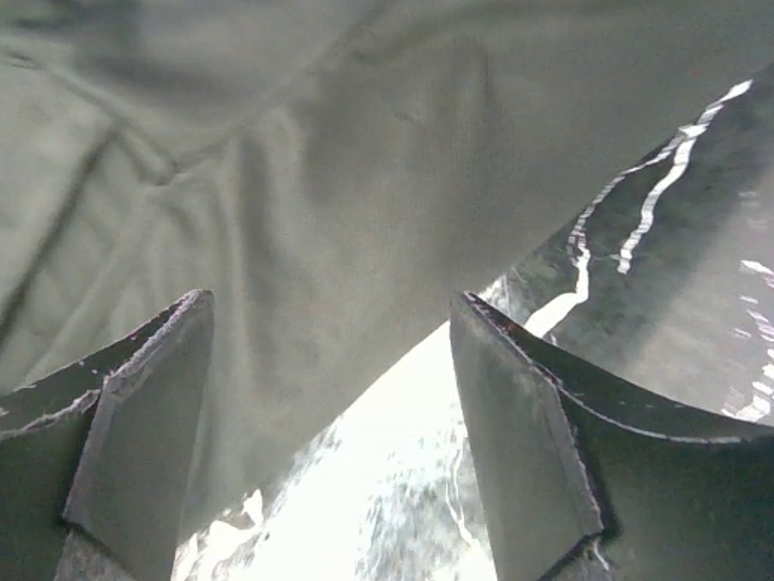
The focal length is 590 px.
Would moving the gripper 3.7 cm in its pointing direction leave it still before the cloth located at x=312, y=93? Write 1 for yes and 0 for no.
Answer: 1
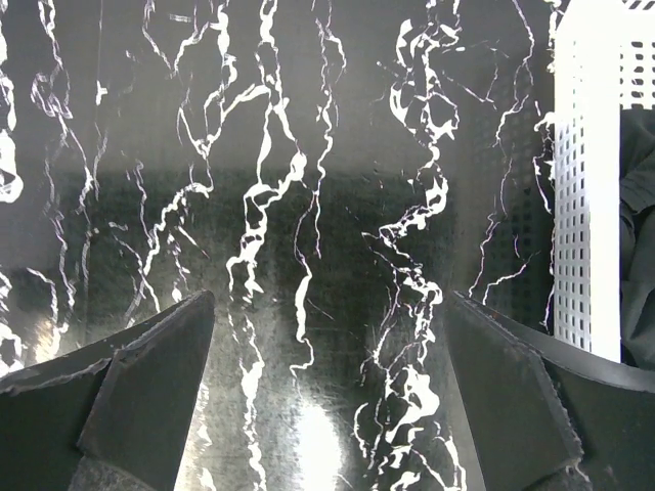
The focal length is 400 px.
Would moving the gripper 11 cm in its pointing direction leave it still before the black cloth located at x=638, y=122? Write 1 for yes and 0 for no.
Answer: 1
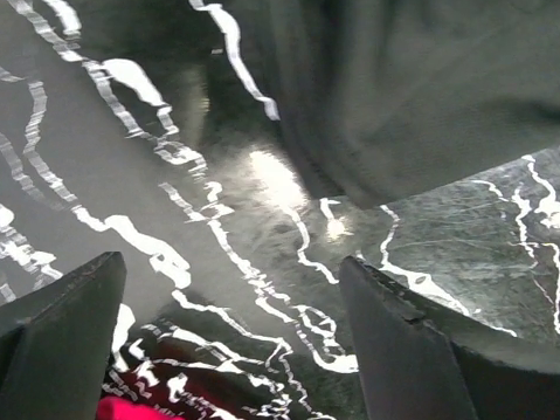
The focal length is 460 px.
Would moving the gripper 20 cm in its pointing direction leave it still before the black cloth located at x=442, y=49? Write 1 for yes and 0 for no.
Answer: 0
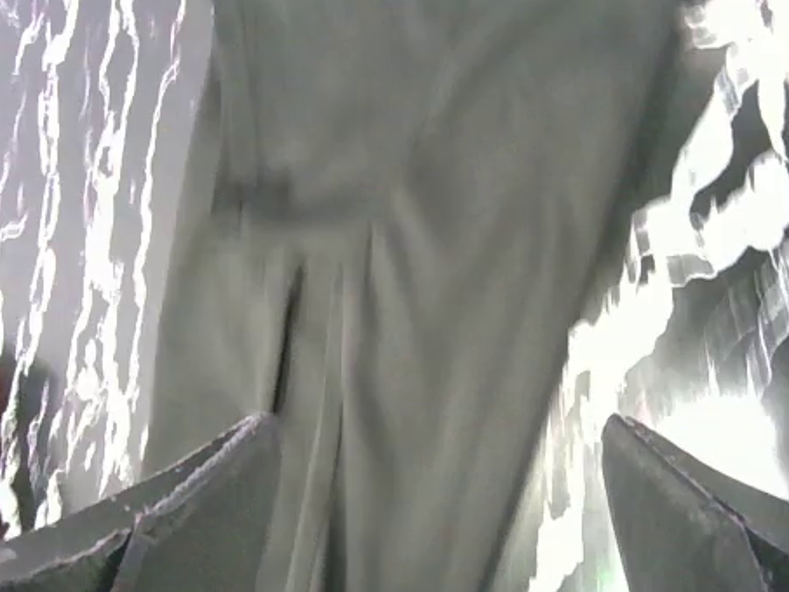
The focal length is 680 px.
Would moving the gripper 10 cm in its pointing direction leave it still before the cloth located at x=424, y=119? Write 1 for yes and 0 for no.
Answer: 1
